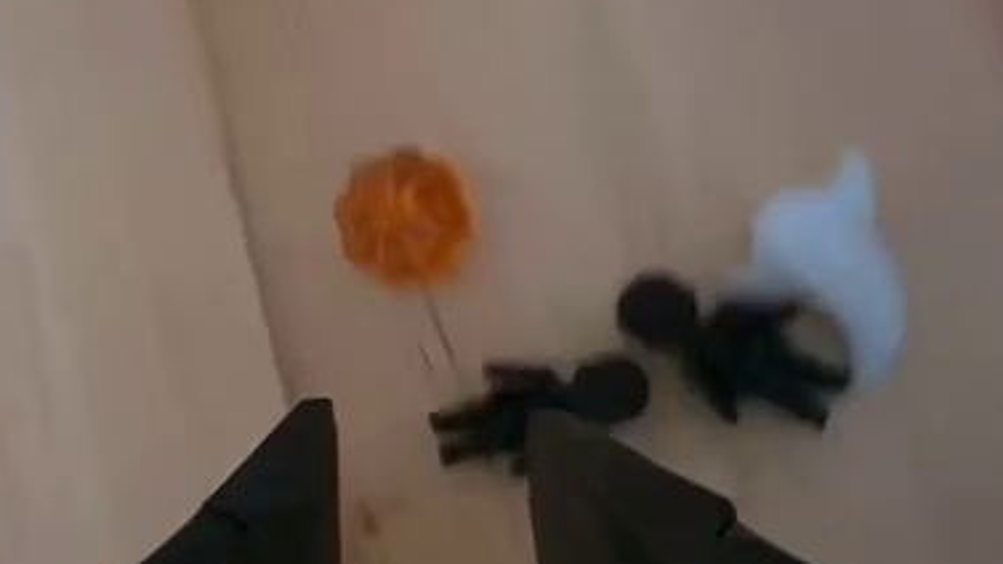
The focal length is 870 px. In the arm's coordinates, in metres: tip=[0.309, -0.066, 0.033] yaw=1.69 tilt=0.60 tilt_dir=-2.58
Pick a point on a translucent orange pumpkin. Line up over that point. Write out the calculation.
Translucent orange pumpkin: at (405, 206)
Going straight down, the gripper lands at: (526, 456)
Offset right in the picture ≈ -0.018 m
Offset up in the picture ≈ 0.042 m
Picture right, in the arm's axes = (cos(yaw), sin(yaw)) = (cos(1.69), sin(1.69)) = (-0.119, 0.993)
Picture up, in the arm's axes = (-sin(yaw), cos(yaw)) = (-0.993, -0.119)
Move = offset right × picture right + offset up × picture up = -0.018 × (-0.119, 0.993) + 0.042 × (-0.993, -0.119) = (-0.040, -0.023) m
New position = tip + move = (0.309, -0.066) + (-0.040, -0.023) = (0.269, -0.089) m
Distance to move = √((-0.040)² + (-0.023)²) = 0.046 m
Lined up already (within 0.02 m)? 0.046 ≥ 0.02, so no
